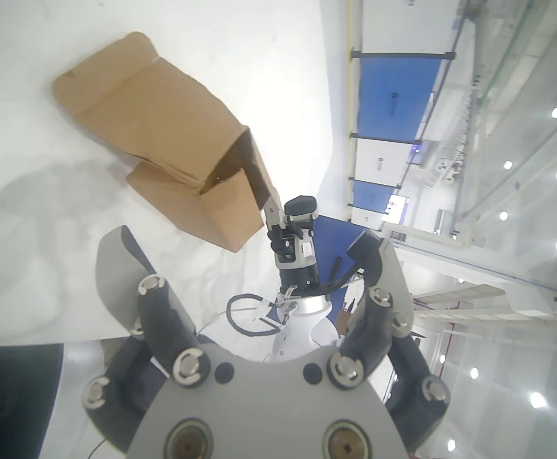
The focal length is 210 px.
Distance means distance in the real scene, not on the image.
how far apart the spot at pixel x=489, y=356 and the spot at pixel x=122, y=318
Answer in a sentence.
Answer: The distance from the spot at pixel x=489, y=356 to the spot at pixel x=122, y=318 is 7431 mm.
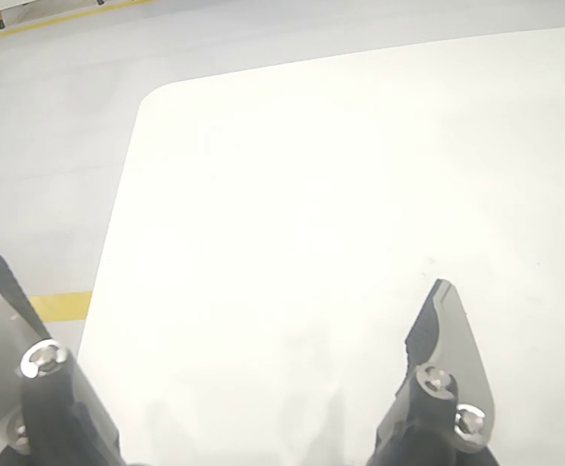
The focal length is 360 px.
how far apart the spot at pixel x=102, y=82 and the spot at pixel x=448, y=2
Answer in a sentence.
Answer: The distance from the spot at pixel x=102, y=82 to the spot at pixel x=448, y=2 is 2026 mm.
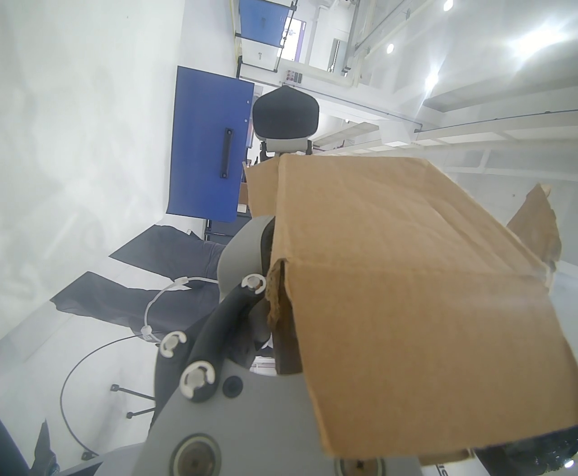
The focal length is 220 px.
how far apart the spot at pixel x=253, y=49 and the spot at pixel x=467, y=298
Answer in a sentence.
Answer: The distance from the spot at pixel x=253, y=49 to the spot at pixel x=467, y=298 is 5932 mm.
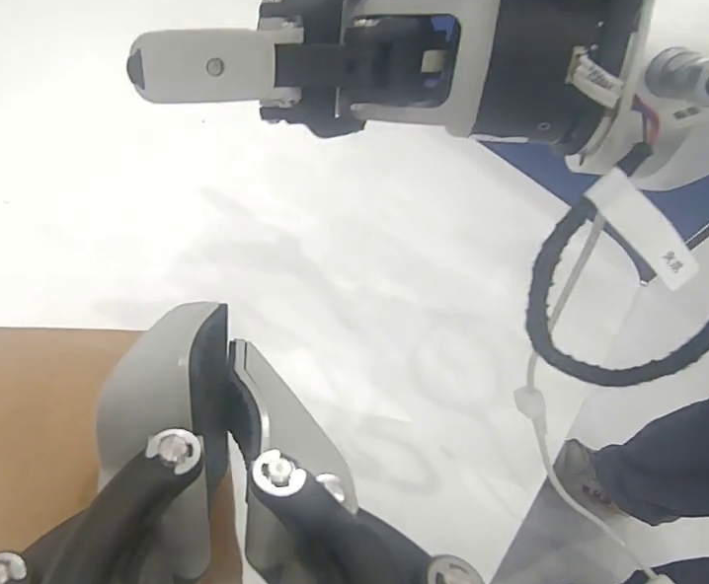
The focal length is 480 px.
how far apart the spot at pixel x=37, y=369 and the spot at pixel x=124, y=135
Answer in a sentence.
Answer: The distance from the spot at pixel x=37, y=369 to the spot at pixel x=124, y=135 is 266 mm.
